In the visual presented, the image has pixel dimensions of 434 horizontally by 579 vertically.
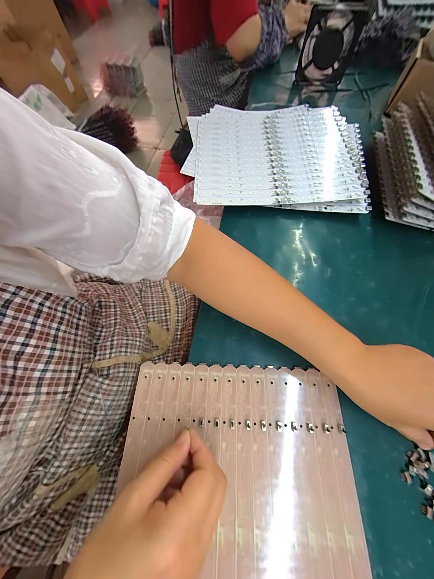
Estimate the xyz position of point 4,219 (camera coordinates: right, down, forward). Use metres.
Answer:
(-0.133, -0.044, 0.118)

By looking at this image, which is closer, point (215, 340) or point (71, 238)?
point (71, 238)

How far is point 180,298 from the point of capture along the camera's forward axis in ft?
1.234

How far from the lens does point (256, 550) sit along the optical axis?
6.85 inches

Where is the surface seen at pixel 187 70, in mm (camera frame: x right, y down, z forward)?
(-105, -779, 669)

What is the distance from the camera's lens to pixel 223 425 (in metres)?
0.211

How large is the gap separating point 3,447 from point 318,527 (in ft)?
0.908

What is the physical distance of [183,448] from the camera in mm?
175

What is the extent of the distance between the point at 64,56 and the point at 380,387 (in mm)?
2998

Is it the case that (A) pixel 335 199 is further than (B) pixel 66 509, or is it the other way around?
(A) pixel 335 199

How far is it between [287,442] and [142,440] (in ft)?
0.516

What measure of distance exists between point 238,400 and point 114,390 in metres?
0.162

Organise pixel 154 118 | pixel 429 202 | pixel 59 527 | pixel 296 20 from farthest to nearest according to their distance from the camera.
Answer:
pixel 154 118, pixel 296 20, pixel 429 202, pixel 59 527

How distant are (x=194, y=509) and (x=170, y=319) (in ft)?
0.823

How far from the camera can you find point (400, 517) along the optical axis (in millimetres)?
189

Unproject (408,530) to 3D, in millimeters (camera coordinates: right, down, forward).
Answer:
(189, 237, 185)

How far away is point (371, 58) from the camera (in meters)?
0.566

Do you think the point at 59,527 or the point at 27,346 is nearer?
the point at 27,346

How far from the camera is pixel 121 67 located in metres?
1.773

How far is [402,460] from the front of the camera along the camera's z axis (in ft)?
0.671

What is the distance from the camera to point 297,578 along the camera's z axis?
16.8 centimetres

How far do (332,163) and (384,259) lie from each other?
0.202 meters

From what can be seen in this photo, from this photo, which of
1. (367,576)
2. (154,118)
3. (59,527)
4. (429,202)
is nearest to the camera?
(367,576)
